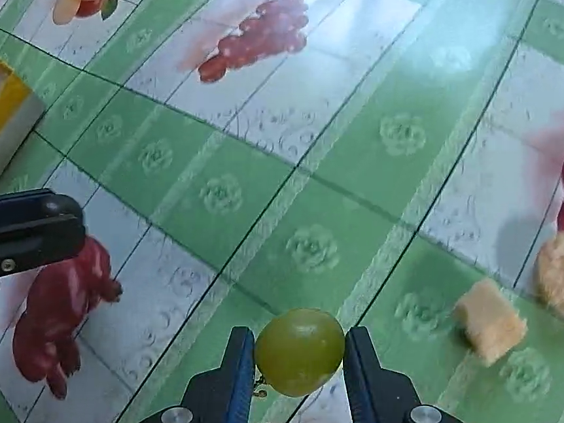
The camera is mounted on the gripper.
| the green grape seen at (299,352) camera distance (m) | 0.112 |
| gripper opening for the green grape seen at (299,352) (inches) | 1.0 |
